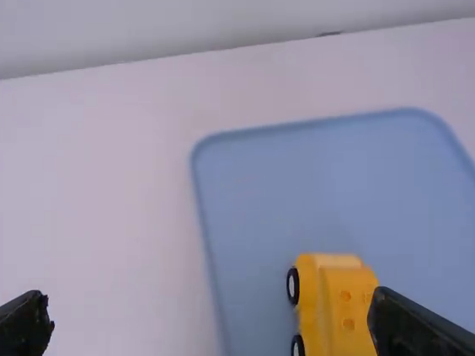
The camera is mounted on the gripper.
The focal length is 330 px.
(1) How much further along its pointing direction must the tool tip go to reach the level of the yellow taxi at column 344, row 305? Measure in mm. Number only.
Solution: 81
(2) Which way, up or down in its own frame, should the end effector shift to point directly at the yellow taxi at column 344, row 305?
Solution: down
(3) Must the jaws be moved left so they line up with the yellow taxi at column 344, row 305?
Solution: no
